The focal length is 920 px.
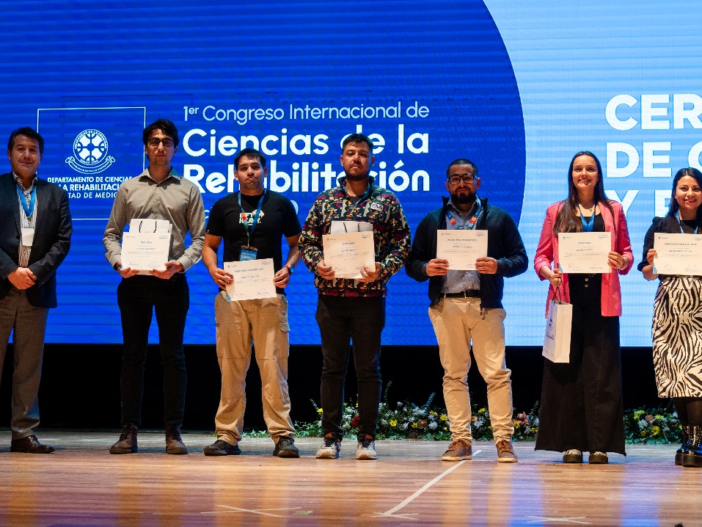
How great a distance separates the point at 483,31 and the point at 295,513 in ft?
13.6

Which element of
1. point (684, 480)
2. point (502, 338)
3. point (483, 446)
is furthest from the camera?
point (483, 446)

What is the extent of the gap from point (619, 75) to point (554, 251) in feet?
6.07

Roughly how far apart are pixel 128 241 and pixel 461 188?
173 cm

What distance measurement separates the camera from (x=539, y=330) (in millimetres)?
5864

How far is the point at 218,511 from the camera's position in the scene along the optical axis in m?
2.74

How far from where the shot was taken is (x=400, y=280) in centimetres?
610

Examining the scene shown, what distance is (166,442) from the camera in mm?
4838

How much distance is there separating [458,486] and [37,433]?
152 inches

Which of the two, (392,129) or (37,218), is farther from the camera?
(392,129)

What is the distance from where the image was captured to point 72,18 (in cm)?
644

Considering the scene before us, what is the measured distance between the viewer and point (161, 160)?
4.95 meters

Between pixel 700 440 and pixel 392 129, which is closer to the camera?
pixel 700 440

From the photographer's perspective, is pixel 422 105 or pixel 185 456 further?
pixel 422 105

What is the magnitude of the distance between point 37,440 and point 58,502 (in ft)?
8.08

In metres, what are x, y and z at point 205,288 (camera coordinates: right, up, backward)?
(-0.98, -0.17, -6.22)

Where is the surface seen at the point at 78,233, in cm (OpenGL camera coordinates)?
(-186, 20, -634)

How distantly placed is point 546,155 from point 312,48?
1.73m

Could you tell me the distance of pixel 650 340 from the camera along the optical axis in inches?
226

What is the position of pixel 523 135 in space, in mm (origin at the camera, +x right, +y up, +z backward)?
(1127, 837, -5960)

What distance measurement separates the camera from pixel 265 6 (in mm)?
6291

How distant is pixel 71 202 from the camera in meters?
6.36

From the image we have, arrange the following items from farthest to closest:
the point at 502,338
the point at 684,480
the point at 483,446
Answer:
the point at 483,446
the point at 502,338
the point at 684,480
